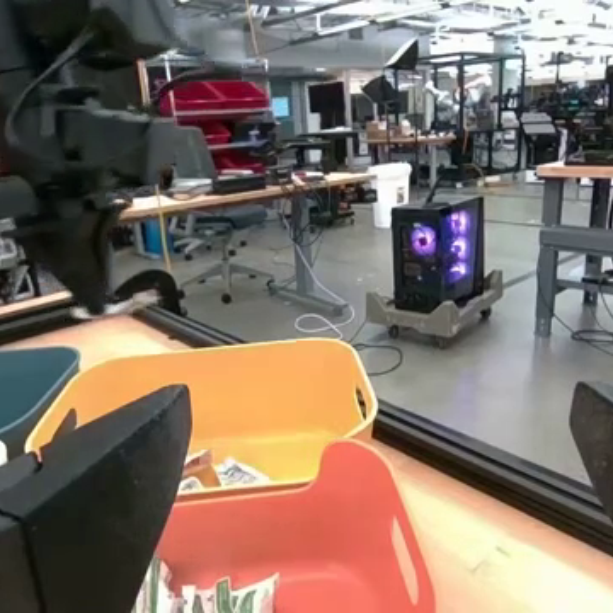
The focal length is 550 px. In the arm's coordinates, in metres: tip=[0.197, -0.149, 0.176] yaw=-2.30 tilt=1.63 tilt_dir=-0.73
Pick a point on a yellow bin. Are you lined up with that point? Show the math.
Yellow bin: pixel (283, 399)
Where the gripper would land if lowered vertically: below the picture
Gap right in the picture ≈ -0.056 m
Gap up in the picture ≈ 0.304 m
Picture right, in the arm's axes = (cos(yaw), sin(yaw)) = (cos(-2.30), sin(-2.30)) = (-0.666, -0.746)
Picture up, in the arm's axes = (-sin(yaw), cos(yaw)) = (0.746, -0.666)
Move = gap right × picture right + gap up × picture up = -0.056 × (-0.666, -0.746) + 0.304 × (0.746, -0.666) = (0.264, -0.161) m
New position = tip + move = (0.197, -0.149) + (0.264, -0.161) = (0.461, -0.310) m
Length of the move = √(0.264² + (-0.161)²) = 0.309 m
Lined up (within 0.02 m)? 0.309 ≥ 0.02, so no
